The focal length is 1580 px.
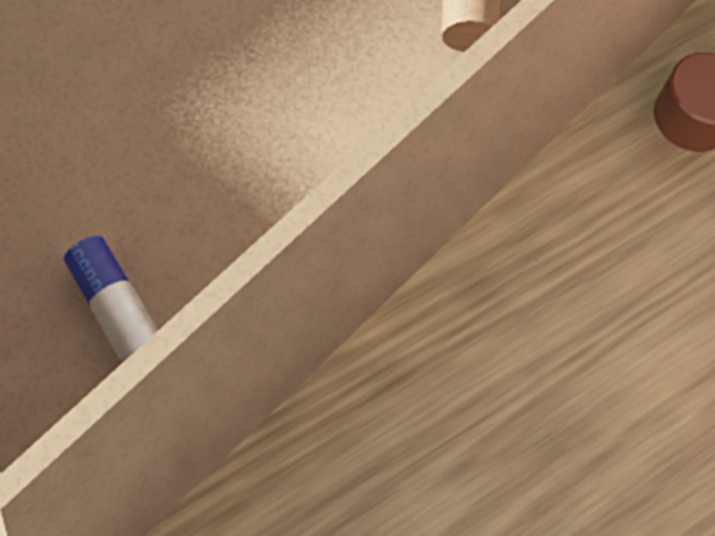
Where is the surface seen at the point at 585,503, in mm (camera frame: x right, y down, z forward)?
(88, 91, 617)

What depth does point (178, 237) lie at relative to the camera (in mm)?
639

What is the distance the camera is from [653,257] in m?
0.667

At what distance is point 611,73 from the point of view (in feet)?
2.245

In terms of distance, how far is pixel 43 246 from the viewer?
0.630 meters

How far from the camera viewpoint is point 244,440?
0.610m

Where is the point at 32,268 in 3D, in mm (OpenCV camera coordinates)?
(-129, 0, 625)

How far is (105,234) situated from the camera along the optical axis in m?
0.635

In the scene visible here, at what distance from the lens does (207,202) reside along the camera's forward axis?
64.7 cm

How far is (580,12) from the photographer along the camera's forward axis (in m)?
0.551

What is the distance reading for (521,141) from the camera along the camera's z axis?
0.631 m
